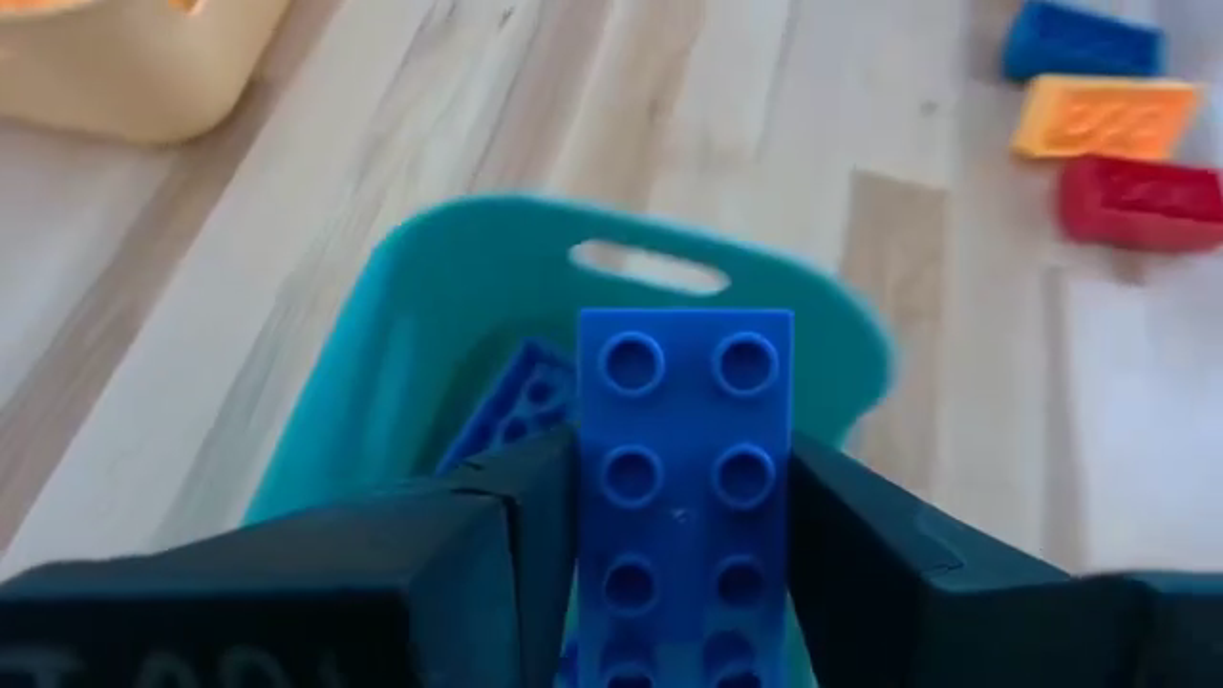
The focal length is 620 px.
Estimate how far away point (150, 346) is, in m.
0.232
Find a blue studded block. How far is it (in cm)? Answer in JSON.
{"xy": [524, 409], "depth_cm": 20.0}
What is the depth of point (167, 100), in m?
0.239
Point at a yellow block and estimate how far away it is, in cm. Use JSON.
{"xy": [1122, 117], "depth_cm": 27.7}
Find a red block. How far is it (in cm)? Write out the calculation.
Position in the image: (1143, 207)
Edges: (1136, 249), (1145, 164)
Span in the image = √((1145 - 1136)² + (249 - 164)²) = 85 px
True span ≈ 3.7 cm
Depth = focal length × true span / span in the image = 620 × 3.7 / 85 = 27.0 cm
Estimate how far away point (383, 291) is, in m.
0.161
